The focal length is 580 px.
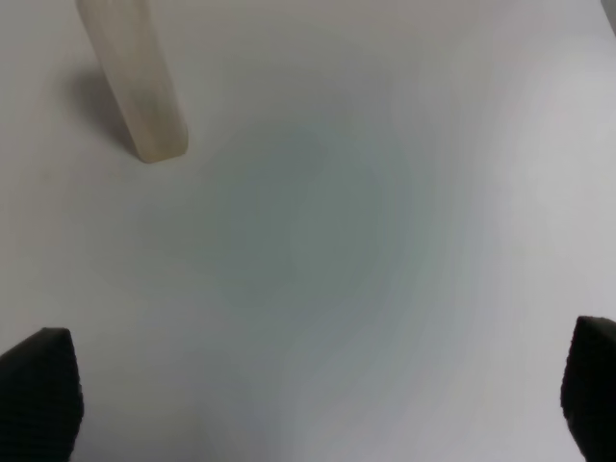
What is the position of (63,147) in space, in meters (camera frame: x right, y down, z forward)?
(-0.197, -0.067, 0.471)

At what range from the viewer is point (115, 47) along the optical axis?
15.32 inches

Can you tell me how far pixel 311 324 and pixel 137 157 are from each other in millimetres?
202

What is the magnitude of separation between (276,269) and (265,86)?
7.69 inches

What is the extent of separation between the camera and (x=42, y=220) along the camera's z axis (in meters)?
0.425

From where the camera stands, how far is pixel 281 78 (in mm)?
528

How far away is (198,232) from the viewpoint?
0.422 m

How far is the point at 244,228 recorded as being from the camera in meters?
0.425

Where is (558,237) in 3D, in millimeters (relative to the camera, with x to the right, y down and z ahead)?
(179, 4, 425)

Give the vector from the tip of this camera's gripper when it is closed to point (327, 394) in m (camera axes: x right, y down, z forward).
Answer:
(0.008, 0.067, 0.229)

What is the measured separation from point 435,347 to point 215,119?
0.262 meters

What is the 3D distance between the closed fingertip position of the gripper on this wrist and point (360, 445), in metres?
0.232

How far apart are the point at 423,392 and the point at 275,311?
105 millimetres

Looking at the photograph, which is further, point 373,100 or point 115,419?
point 373,100

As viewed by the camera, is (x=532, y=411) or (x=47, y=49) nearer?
(x=532, y=411)

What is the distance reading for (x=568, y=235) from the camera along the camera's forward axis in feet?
1.399

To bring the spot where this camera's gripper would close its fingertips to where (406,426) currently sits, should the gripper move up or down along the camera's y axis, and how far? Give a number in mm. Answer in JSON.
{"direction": "down", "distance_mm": 82}

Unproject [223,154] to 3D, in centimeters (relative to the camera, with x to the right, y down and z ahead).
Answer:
(-6.9, -6.2, 47.0)

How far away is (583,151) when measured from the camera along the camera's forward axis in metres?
0.479

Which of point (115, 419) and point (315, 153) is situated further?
point (315, 153)

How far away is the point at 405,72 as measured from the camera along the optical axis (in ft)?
1.760

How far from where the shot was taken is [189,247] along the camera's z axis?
0.413 meters

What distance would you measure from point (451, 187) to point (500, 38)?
20.7 centimetres

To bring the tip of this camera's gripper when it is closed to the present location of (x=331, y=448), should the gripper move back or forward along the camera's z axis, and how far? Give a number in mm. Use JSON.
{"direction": "forward", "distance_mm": 211}

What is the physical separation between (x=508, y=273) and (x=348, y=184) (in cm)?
13.4
